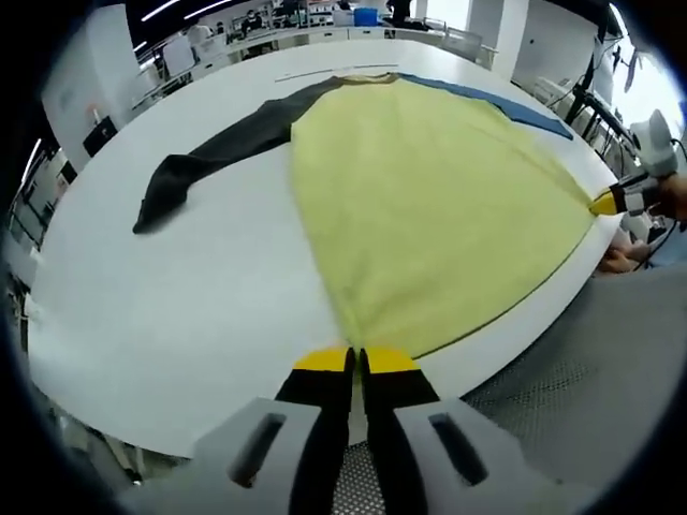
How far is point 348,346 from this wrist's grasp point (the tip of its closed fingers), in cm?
1.0

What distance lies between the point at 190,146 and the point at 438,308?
39.0cm

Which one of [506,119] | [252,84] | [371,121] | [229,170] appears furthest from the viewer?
[252,84]

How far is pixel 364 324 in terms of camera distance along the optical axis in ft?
0.445

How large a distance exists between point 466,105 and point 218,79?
73.9 centimetres

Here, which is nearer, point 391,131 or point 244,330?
point 244,330

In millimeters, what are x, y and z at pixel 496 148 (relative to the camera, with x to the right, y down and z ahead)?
(184, -133, 228)

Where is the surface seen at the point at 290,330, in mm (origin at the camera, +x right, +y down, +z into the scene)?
(-41, 51, 135)

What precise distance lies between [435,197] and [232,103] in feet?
1.381

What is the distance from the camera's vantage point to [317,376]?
0.085 m

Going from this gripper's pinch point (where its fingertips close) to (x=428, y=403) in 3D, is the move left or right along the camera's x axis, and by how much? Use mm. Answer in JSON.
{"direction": "right", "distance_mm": 28}

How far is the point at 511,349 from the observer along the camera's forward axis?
122mm

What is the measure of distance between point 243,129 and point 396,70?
1.257 ft

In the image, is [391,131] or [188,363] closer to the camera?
[188,363]

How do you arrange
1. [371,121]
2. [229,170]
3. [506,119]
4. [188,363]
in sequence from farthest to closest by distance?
[506,119] → [371,121] → [229,170] → [188,363]

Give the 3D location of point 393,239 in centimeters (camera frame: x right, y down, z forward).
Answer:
(2.9, -0.9, 16.1)

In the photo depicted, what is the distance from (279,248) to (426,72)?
21.19 inches

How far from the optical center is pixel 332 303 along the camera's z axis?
0.144 meters

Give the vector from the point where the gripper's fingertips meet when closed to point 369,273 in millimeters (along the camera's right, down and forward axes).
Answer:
(13, -36, 26)

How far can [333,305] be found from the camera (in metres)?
0.143

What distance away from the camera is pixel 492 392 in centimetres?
10.9

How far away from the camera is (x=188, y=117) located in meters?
0.332

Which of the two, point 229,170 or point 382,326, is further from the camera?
point 229,170

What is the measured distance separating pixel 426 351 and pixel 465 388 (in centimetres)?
3.9

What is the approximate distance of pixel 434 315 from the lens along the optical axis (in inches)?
5.37

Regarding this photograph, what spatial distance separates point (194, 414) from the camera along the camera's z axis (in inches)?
3.95

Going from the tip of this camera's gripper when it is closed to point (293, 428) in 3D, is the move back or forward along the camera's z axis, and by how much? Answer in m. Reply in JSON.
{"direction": "back", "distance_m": 0.074}
